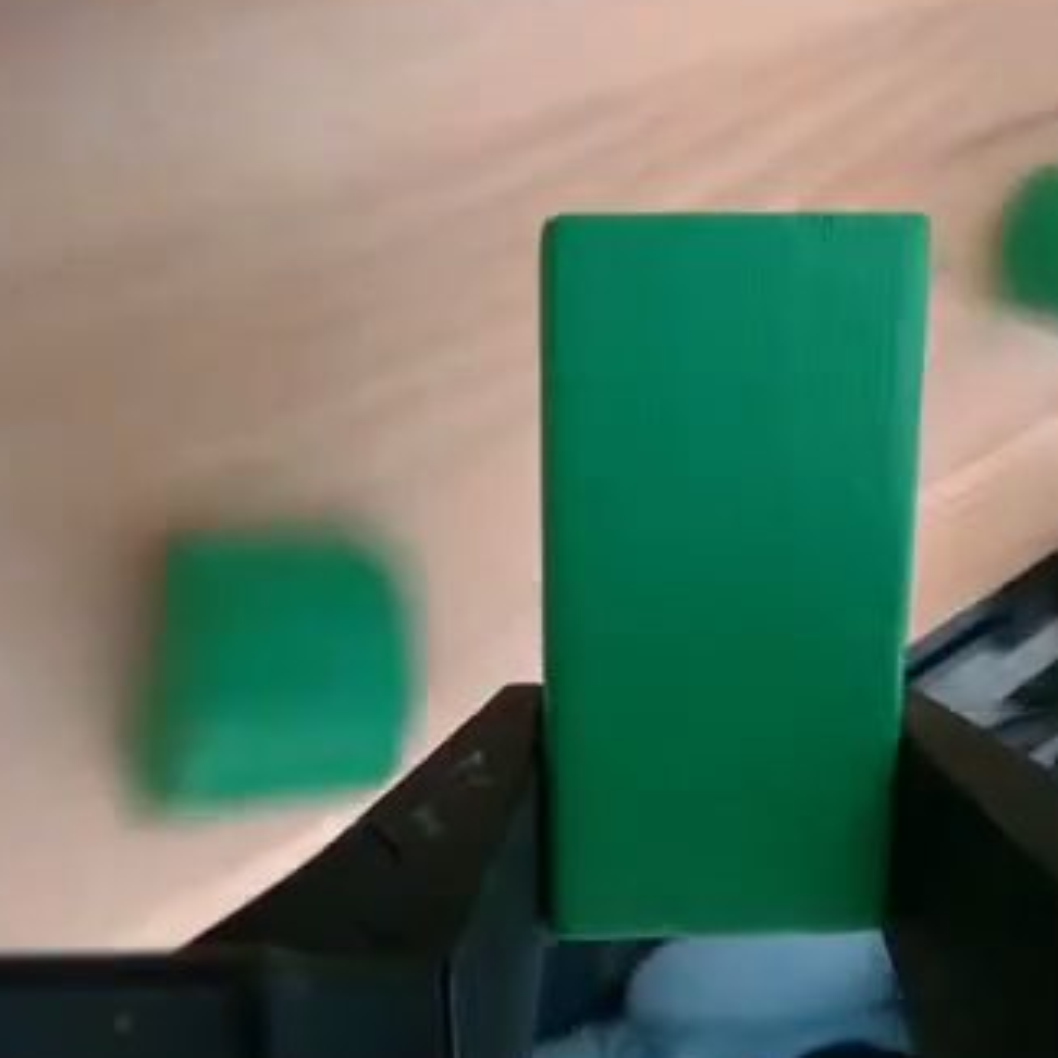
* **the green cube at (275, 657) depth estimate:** 13.2 centimeters
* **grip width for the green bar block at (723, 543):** 2.9 centimeters
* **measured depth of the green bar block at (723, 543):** 8.5 centimeters
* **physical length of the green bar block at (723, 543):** 5.9 centimeters
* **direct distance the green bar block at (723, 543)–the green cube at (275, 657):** 7.0 centimeters
